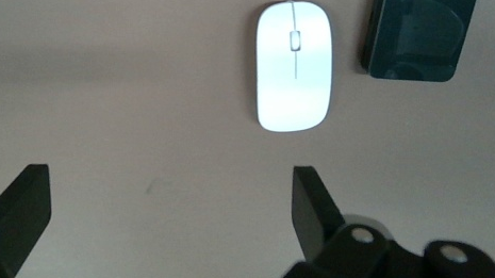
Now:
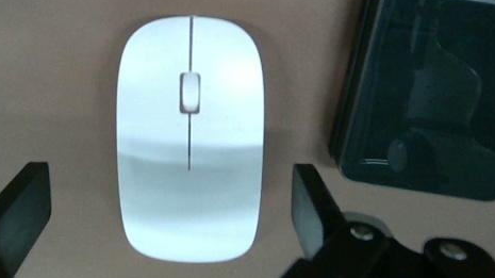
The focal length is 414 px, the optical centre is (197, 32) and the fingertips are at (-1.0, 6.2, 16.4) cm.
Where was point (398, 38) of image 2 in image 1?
[396, 4]
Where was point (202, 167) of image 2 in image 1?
[302, 77]
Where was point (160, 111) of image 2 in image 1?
[280, 51]
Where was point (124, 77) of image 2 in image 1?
[260, 35]
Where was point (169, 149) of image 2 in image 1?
[285, 69]
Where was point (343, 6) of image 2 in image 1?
out of view
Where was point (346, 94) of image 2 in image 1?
[369, 35]
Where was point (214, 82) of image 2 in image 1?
[307, 35]
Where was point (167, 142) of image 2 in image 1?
[284, 66]
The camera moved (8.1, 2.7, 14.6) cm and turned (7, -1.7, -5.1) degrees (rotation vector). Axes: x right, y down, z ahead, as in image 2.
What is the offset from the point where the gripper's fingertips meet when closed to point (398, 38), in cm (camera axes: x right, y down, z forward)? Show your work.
Same point in image 1: (396, 4)
Lens distortion: small
Corrected for the turn = (396, 4) rotated by (-7, 1.7, 5.1) degrees = (411, 73)
Parallax in y = 73 - 38 = 35 px
Pixels from centre = 73 - 32 = 41 px
Depth = (focal length * move down - pixels from centre * move ahead) / parallax = (414 * 2.7 - 41 * 14.6) / 35 = (1117.8 - 598.6) / 35 = 519.2 / 35 = 14.8 cm
Right of the camera = (x - centre x) * depth / focal length = (398 - 197) * 14.8 / 414 = 7.2 cm
Down from the camera = (y - centre y) * depth / focal length = (38 - 32) * 14.8 / 414 = 0.2 cm
Offset = (right, down, depth) - fingertips = (7.2, 0.2, 14.8) - (-1.0, 6.2, 16.4) = (8.2, -6.0, -1.6) cm
Between the fingers? no
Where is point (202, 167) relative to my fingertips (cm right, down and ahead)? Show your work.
Same point in image 1: (302, 77)
Lens distortion: small
Corrected for the turn = (302, 77) rotated by (-7, 1.7, 5.1) degrees = (311, 140)
Parallax in x = 311 - 202 = 109 px
Pixels from centre = 311 - 197 = 114 px
Depth = (focal length * move right - pixels from centre * move ahead) / parallax = (414 * 8.1 - 114 * 14.6) / 109 = (3353.4 - 1664.4) / 109 = 1689 / 109 = 15.5 cm
Right of the camera = (x - centre x) * depth / focal length = (202 - 197) * 15.5 / 414 = 0.2 cm
Down from the camera = (y - centre y) * depth / focal length = (167 - 32) * 15.5 / 414 = 5.1 cm
Offset = (right, down, depth) - fingertips = (0.2, 5.1, 15.5) - (-1.0, 6.2, 16.4) = (1.2, -1.1, -0.9) cm
Between the fingers? maybe
